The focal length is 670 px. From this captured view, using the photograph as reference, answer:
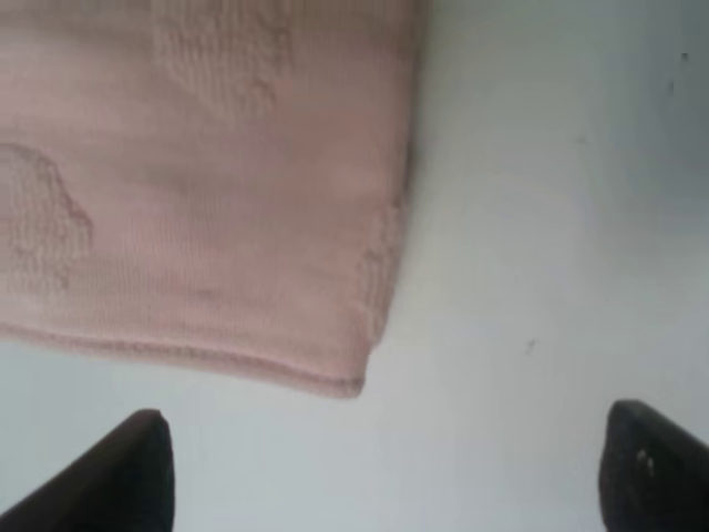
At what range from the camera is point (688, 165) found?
133 millimetres

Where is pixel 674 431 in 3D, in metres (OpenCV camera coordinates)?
(0.043, 0.023, 0.092)

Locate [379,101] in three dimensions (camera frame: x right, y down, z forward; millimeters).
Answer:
(5, -30, 127)

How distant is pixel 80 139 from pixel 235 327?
0.051m

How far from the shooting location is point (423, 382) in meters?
0.164

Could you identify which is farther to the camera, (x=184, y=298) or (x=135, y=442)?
(x=184, y=298)

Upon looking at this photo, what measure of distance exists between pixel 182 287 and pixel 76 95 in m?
0.045

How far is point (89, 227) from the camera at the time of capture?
5.69 inches

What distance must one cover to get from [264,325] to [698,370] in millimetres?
98

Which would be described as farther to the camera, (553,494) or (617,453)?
(553,494)

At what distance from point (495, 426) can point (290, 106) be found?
0.304 ft

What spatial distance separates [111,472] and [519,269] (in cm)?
9.4

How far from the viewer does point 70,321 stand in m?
0.155

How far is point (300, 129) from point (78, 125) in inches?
1.74

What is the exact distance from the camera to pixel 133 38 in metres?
0.124

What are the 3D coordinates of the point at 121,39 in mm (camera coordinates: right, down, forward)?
(-42, -41, 124)

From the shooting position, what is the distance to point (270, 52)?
12.2 centimetres

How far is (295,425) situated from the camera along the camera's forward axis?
175mm

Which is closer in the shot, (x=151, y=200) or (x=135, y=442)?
(x=135, y=442)

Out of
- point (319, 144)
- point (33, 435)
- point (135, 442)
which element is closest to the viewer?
point (135, 442)

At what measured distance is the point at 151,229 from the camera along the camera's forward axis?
14.4 centimetres

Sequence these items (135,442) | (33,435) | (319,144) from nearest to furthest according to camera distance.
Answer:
(135,442) < (319,144) < (33,435)

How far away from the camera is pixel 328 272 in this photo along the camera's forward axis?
0.143 m
